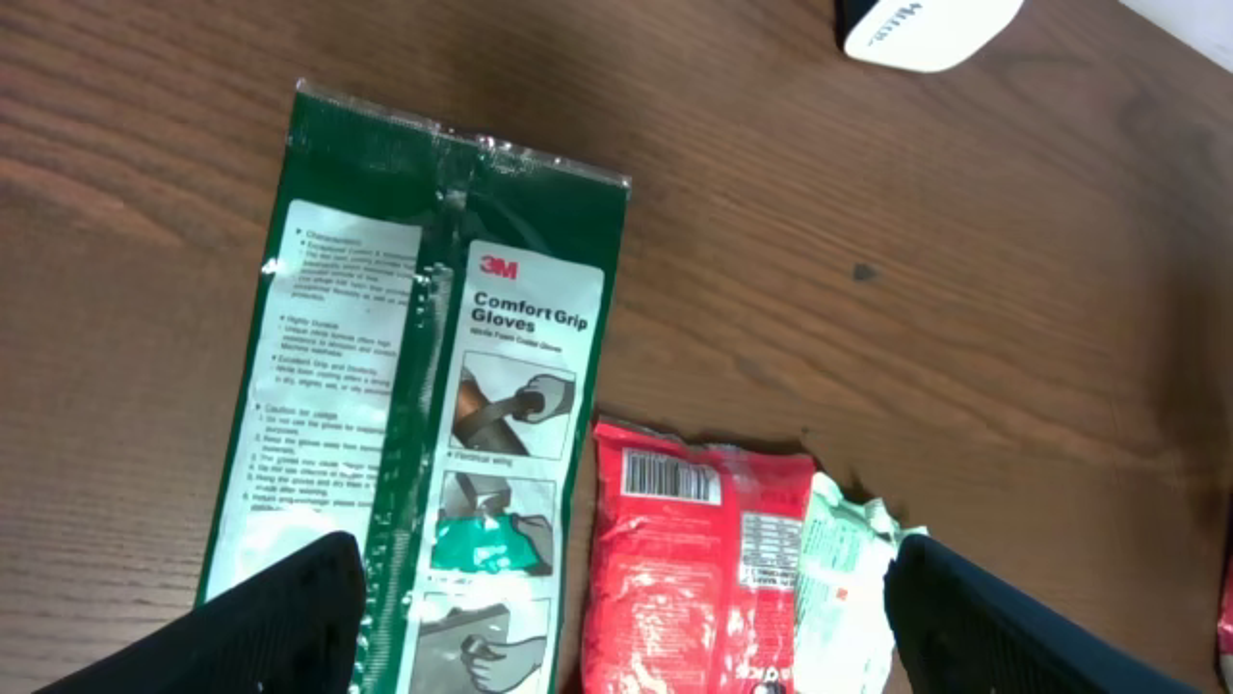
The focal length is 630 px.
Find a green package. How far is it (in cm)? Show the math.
Location: (444, 247)
Opposite edges: (245, 370), (581, 435)
Size in the image = sqrt((581 - 245)^2 + (435 - 370)^2) = 342 px
Real size: about 13.1 cm
Depth = focal length * real size / size in the image = 630 * 13.1 / 342 = 24.1 cm
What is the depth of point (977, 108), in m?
0.40
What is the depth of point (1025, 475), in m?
0.39
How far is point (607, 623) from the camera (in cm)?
25.4
